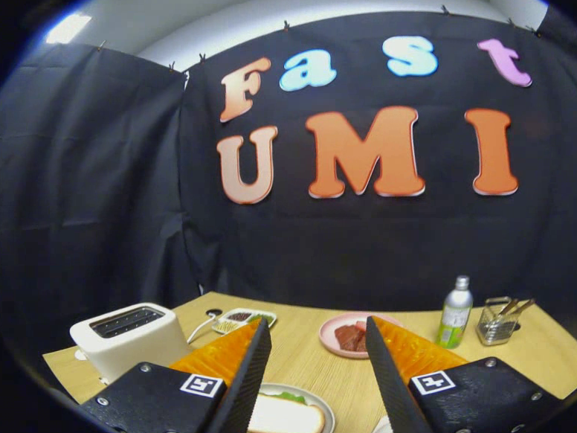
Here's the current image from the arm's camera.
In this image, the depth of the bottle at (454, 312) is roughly 14 in.
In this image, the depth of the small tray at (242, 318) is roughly 25 in.
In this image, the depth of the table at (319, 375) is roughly 15 in.
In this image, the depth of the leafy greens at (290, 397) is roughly 11 in.
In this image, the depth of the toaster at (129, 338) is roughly 11 in.
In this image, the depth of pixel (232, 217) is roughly 41 in.
